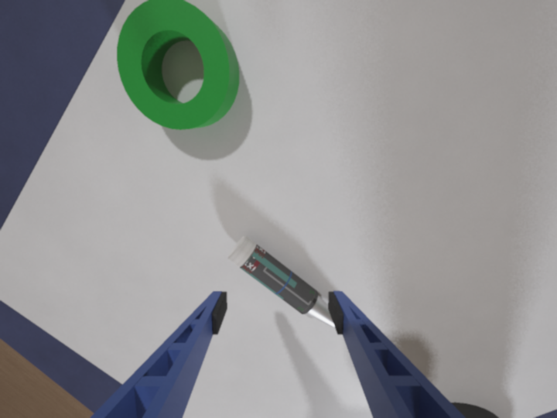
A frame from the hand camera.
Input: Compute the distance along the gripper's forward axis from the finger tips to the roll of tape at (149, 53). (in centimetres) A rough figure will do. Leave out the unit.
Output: 3
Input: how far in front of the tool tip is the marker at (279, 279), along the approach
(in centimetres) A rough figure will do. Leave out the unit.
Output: 4
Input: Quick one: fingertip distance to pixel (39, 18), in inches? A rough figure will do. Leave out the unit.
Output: 8
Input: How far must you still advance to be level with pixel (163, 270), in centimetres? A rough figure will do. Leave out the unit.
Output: 7
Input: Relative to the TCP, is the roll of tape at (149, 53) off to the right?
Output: No
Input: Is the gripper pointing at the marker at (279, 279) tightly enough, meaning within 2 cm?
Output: Yes
